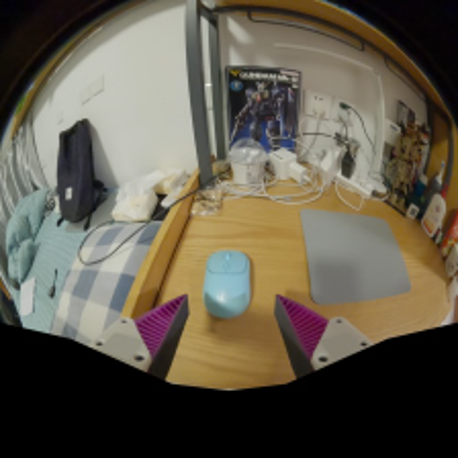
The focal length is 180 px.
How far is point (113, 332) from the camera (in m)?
0.076
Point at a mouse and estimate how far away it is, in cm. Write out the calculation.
Position in the image: (223, 283)
Edges: (205, 284), (250, 284)
Apparent span = 250 - 205 = 45 px
Physical span ≈ 6.2 cm
Distance = focal length × physical span / apparent span = 180 × 6.2 / 45 = 24.8 cm
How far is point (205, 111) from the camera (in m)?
0.296
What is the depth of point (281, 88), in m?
0.331
